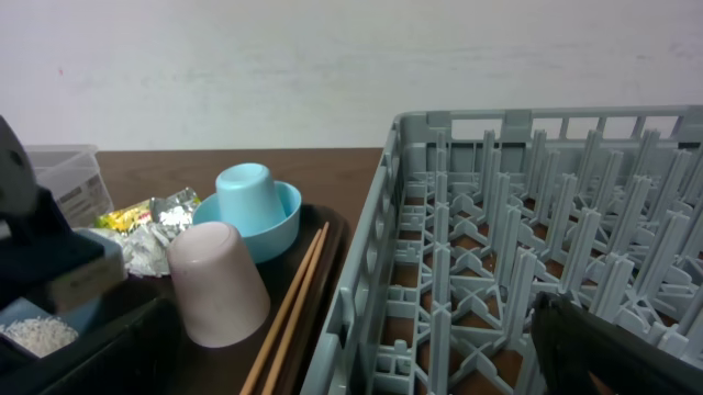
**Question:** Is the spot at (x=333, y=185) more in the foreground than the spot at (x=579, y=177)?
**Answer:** No

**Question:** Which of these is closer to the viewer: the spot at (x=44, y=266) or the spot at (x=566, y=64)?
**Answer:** The spot at (x=44, y=266)

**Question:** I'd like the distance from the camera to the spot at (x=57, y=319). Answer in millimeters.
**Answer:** Approx. 324 mm

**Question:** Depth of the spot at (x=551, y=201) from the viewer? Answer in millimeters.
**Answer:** Approx. 401 mm

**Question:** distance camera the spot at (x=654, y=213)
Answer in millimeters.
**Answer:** Approx. 353 mm

